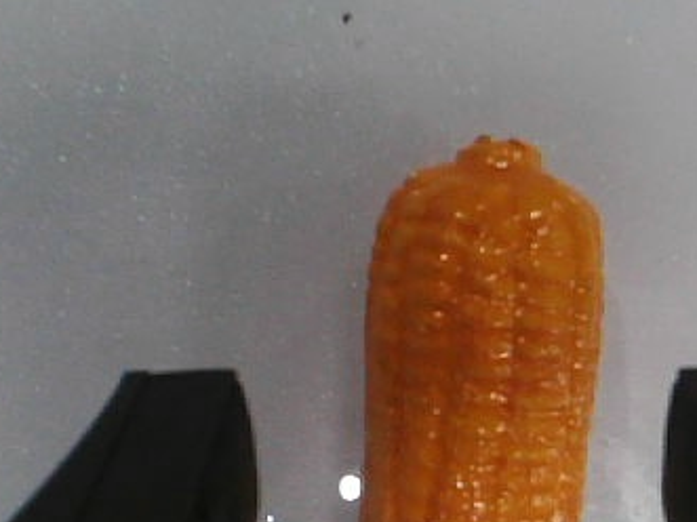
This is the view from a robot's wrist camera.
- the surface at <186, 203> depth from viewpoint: 22.5 cm
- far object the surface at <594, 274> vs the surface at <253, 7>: The surface at <253, 7>
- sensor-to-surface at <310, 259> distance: 22.4 cm
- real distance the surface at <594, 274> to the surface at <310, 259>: 6.6 cm
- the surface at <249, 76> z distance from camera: 22.5 cm
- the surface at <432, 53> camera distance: 22.3 cm
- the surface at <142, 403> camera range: 10.7 cm
